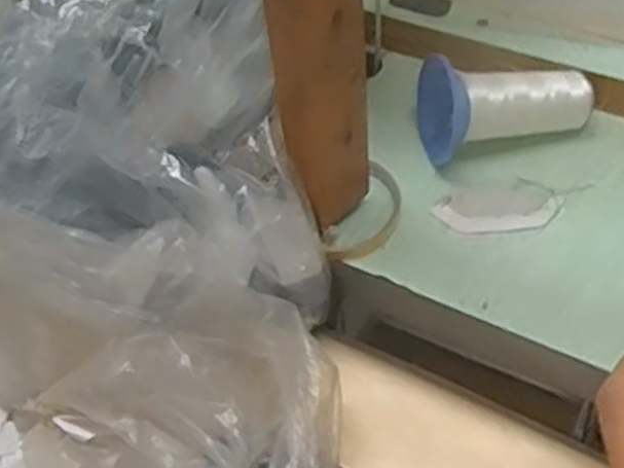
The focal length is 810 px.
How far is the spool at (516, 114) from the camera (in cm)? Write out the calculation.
Edges: (416, 90), (592, 110)
Real size: about 12.1 cm
Size in pixels = sqrt((592 - 416)^2 + (110 - 90)^2) = 177 px
Depth = focal length * real size / size in pixels = 810 * 12.1 / 177 = 55.4 cm
